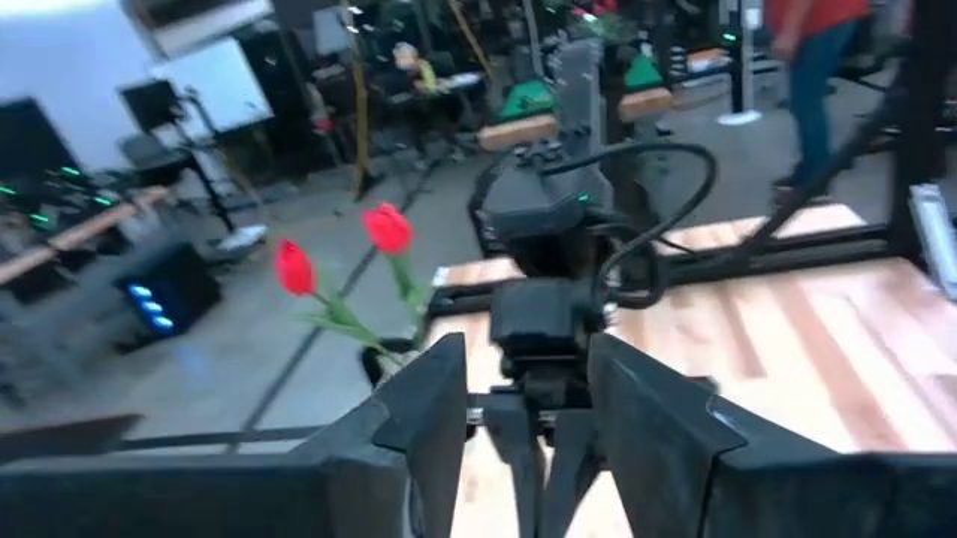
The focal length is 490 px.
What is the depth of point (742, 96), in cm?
387.1
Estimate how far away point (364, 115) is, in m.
4.482
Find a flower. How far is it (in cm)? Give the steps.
Position in the image: (386, 224)
Edges: (369, 211), (407, 249)
Size in pixels = √((407 − 369)² + (249 − 211)²) = 54 px
Physical size ≈ 4.7 cm
Depth = focal length × physical size ÷ size in pixels = 490 × 4.7 ÷ 54 = 42.6 cm
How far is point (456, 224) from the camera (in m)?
3.524
